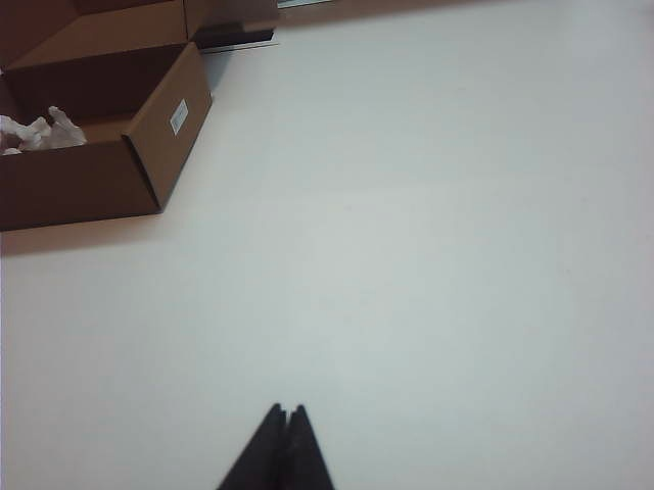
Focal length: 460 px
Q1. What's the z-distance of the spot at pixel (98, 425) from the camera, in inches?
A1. about 8.6in

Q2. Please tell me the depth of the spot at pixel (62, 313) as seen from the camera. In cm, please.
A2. about 27.6cm

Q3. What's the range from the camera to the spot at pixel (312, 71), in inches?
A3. about 19.5in

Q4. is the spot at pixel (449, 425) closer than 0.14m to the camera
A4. no

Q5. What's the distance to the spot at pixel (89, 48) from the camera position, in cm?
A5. about 46.8cm

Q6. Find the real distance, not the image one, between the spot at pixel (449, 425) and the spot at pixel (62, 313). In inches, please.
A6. about 8.9in

